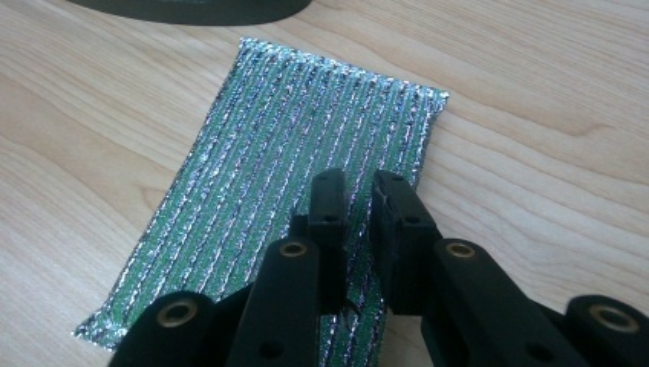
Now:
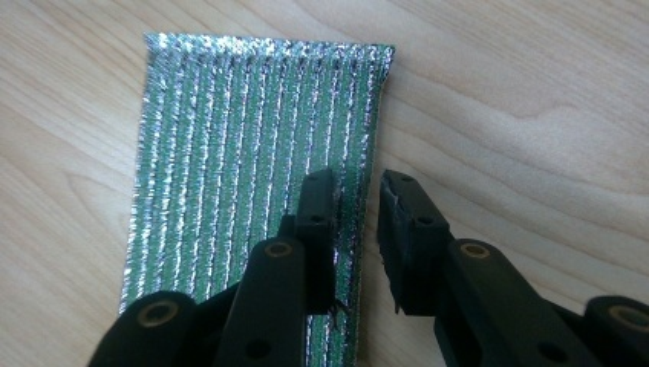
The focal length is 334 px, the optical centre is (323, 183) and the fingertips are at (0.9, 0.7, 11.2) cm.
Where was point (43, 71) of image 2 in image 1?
[133, 97]
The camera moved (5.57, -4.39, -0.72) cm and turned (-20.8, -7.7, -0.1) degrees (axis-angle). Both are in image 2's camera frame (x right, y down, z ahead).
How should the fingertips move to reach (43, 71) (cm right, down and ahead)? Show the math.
In image 1: (133, 97)
Lens distortion: small
Corrected for the turn = (133, 97) rotated by (20.8, 7.7, 0.1) degrees = (162, -41)
Parallax in x = 162 - 43 = 119 px
Pixels from centre = 162 - 323 = -161 px
Depth = (focal length * move right - pixels from centre * move ahead) / parallax = (334 * 5.57 - (-161) * (-0.72)) / 119 = (1860.38 - 115.92) / 119 = 1744.46 / 119 = 14.7 cm
Right of the camera: about -12.5 cm
Down from the camera: about -5.0 cm
Offset = (right, down, depth) - fingertips = (-12.5, -5.0, 14.7) - (0.9, 0.7, 11.2) = (-13.4, -5.7, 3.5) cm
Between the fingers? no
